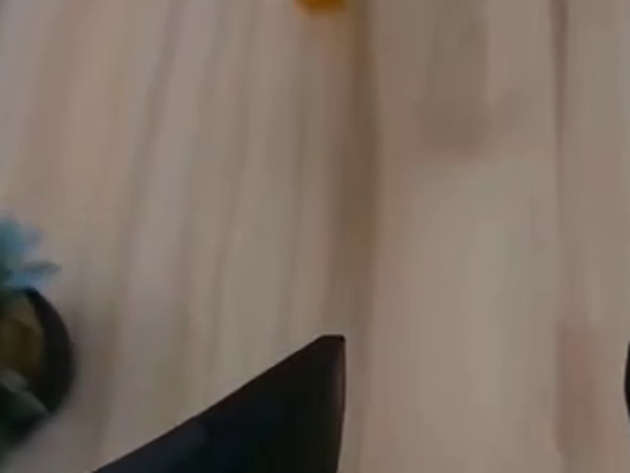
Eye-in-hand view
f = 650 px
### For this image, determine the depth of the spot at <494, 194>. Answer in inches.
Approx. 15.6 in.

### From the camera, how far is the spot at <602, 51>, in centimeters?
Approx. 42.1 cm.

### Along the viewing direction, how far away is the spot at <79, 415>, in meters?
Approx. 0.386 m.

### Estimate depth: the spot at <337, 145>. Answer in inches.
Approx. 16.6 in.

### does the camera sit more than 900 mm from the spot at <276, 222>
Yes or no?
No.

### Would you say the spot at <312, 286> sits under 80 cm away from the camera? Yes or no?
Yes.

